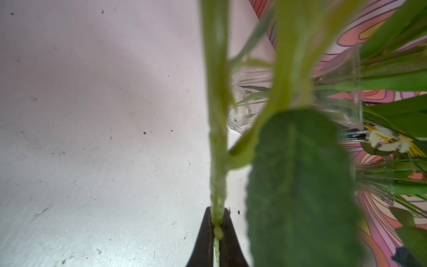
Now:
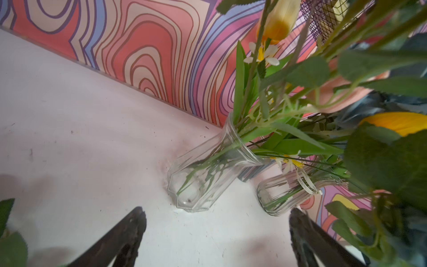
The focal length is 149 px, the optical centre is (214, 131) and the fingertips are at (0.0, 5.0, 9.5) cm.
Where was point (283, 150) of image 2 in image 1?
[401, 125]
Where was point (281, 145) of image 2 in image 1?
[405, 118]
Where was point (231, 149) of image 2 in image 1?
[331, 89]
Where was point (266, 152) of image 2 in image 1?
[373, 115]
